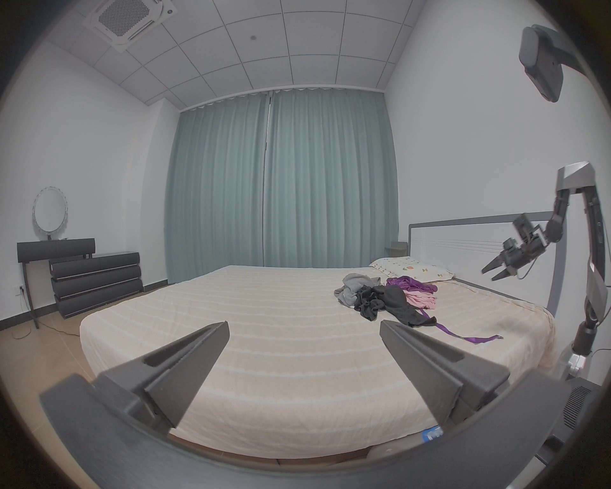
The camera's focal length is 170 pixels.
Comparing the point at (263,345) with the point at (234,166), the object at greater depth is the point at (234,166).
The point at (175,184) sits 2.02 m from the camera.
The point at (198,266) sits 2.06 m from the camera.
From where the picture was taken, the point at (174,196) is about 2.03 m away.
The image puts the point at (431,224) at a depth of 1.24 m.
A string stretched from the point at (198,266) to the point at (234,166) would measure 1.46 m.
The point at (307,282) sits 1.12 m from the camera.
